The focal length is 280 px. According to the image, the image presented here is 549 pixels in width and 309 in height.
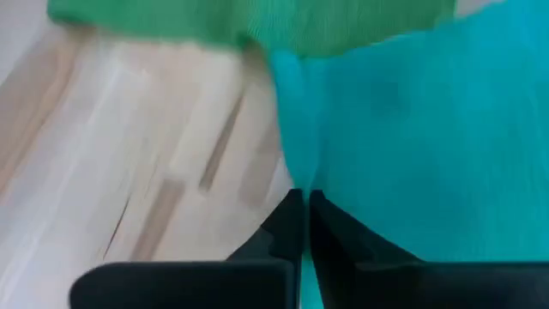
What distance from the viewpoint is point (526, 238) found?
10.2 cm

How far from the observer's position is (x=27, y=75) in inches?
4.88

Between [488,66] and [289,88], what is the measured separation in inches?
3.31

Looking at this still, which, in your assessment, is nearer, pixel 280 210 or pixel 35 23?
pixel 280 210

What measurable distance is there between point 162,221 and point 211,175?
2.6cm

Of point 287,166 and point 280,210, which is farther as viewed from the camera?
point 287,166

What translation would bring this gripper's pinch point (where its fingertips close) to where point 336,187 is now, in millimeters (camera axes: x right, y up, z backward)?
(12, 6, 0)

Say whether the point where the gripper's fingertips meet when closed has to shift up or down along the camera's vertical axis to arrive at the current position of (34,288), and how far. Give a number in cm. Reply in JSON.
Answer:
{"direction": "down", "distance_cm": 3.3}

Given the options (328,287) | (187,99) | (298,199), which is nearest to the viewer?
(328,287)

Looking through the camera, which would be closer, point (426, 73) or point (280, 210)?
point (280, 210)

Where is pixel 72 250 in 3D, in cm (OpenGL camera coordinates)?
(-8.1, -3.7, -10.8)

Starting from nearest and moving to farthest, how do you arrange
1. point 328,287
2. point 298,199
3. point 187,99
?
point 328,287, point 298,199, point 187,99

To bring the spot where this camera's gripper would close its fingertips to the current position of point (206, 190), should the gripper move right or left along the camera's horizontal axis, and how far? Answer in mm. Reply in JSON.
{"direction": "left", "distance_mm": 40}

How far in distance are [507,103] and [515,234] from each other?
0.052 m

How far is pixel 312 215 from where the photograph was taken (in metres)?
0.091

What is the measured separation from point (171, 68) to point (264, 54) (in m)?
0.041

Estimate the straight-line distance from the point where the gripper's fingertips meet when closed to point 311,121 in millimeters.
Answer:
33

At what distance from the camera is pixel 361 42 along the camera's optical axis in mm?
121

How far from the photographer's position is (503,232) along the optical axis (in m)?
0.103

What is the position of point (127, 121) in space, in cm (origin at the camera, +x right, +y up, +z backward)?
(-6.5, 1.4, -11.8)

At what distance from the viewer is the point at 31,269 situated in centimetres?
10.7

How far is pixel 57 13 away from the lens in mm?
130

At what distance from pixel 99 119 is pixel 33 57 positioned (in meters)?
0.046

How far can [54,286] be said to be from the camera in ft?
0.346

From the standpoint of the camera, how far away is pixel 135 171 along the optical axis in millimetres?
114

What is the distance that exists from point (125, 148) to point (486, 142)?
0.482 ft

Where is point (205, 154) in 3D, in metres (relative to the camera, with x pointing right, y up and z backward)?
(-0.031, 0.000, -0.114)
